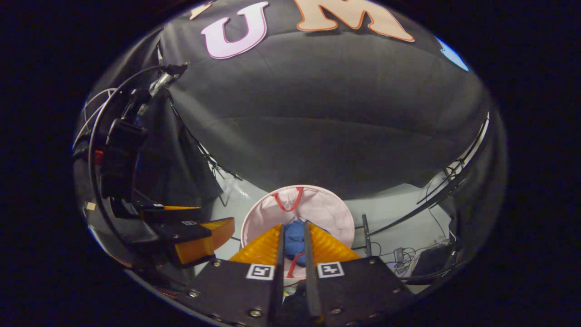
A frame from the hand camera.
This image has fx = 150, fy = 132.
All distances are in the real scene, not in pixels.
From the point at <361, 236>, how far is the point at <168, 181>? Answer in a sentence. The distance from the point at <361, 236> to the point at <168, 181> is 1231 mm.
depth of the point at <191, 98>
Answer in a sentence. The point at <191, 98> lies at roughly 480 mm from the camera.
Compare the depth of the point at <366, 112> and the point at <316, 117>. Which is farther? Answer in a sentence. Looking at the point at <366, 112> and the point at <316, 117>, the one further back is the point at <316, 117>.
